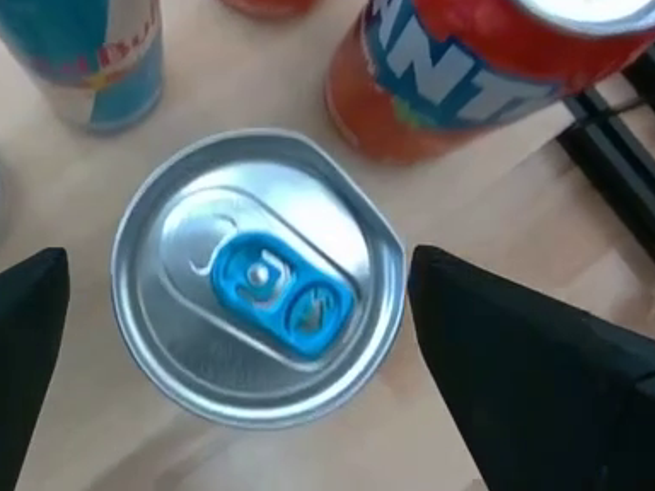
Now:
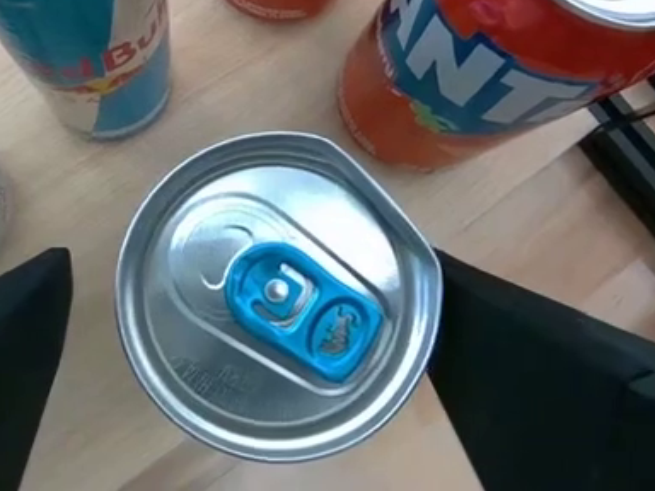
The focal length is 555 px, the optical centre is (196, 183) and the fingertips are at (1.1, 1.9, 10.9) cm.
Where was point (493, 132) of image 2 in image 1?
[470, 127]
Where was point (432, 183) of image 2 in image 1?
[415, 175]
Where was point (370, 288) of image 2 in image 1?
[343, 274]
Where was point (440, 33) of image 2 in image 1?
[417, 35]
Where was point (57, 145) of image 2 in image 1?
[54, 137]
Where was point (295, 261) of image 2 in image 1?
[275, 248]
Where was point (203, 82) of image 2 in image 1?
[196, 77]
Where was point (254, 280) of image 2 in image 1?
[237, 266]
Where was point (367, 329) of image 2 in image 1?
[339, 311]
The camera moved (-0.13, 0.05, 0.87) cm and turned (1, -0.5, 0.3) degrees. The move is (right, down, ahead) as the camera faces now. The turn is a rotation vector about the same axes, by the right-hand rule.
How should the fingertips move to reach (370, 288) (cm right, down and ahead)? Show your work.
Same point in image 1: (343, 274)
Lens distortion: small
With the camera's turn undone = (343, 274) rotated by (-1, 0.5, -0.3) degrees = (349, 283)
Disparity in x = 349 - 370 = -21 px
Pixels from centre = 349 - 196 = 153 px
Depth = (focal length × move right - pixels from centre × move ahead) / disparity = (555 × (-0.13) - 153 × 0.87) / (-21) = (-72.15 - 133.11) / (-21) = -205.26 / (-21) = 9.8 cm
Right of the camera = (x - centre x) × depth / focal length = (370 - 196) × 9.8 / 555 = 3.1 cm
Down from the camera = (y - centre y) × depth / focal length = (288 - 183) × 9.8 / 555 = 1.9 cm
Offset = (right, down, depth) - fingertips = (3.1, 1.9, 9.8) - (1.1, 1.9, 10.9) = (2.0, 0.0, -1.1) cm
Between the fingers? maybe
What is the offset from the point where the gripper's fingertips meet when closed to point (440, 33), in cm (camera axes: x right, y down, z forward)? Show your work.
Same point in image 1: (417, 35)
Lens distortion: small
With the camera's turn undone = (417, 35) rotated by (-1, 0.5, -0.3) degrees = (421, 44)
Disparity in x = 421 - 440 = -19 px
Pixels from centre = 421 - 196 = 225 px
Depth = (focal length × move right - pixels from centre × move ahead) / disparity = (555 × (-0.13) - 225 × 0.87) / (-19) = (-72.15 - 195.75) / (-19) = -267.9 / (-19) = 14.1 cm
Right of the camera = (x - centre x) × depth / focal length = (440 - 196) × 14.1 / 555 = 6.2 cm
Down from the camera = (y - centre y) × depth / focal length = (33 - 183) × 14.1 / 555 = -3.8 cm
Offset = (right, down, depth) - fingertips = (6.2, -3.8, 14.1) - (1.1, 1.9, 10.9) = (5.1, -5.7, 3.2) cm
Between the fingers? no
